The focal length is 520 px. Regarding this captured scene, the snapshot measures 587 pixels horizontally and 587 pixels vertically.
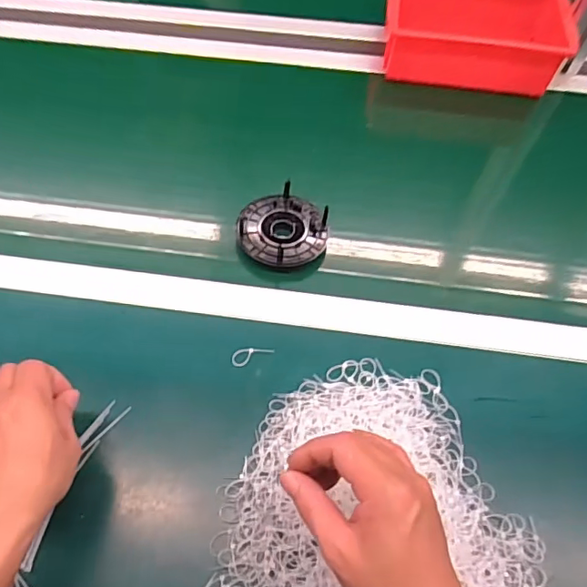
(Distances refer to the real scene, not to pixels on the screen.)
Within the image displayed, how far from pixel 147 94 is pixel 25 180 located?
1.041 feet

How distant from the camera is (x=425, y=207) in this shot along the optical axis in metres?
1.056

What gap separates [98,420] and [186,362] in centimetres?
9.8

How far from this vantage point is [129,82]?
1.076 meters

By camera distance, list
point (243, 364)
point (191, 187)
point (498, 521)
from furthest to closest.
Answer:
point (191, 187), point (243, 364), point (498, 521)

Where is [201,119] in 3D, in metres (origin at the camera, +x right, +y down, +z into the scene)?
(-0.197, -0.364, 1.111)

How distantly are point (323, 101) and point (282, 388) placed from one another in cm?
69.3

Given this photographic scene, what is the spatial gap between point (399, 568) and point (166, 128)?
103.5 centimetres

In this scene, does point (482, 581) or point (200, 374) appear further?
point (200, 374)

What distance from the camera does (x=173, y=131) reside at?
44.36 inches

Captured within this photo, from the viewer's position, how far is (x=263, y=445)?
17.86 inches

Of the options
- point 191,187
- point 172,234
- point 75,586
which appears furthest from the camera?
point 191,187

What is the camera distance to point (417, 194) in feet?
3.367

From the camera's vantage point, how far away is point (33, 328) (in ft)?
1.655

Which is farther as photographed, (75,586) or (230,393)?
(230,393)

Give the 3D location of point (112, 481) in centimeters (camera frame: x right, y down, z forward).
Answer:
(-15.8, 16.5, 43.0)

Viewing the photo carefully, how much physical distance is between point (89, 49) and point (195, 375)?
833mm

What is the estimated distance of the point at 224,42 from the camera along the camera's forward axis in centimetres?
104.5

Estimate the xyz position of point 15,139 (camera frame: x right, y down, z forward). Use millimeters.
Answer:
(-565, -312, 1035)

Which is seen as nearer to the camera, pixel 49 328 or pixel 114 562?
pixel 114 562

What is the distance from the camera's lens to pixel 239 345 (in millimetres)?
513

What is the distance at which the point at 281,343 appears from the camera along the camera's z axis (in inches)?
20.58

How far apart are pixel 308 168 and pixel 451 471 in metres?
0.737
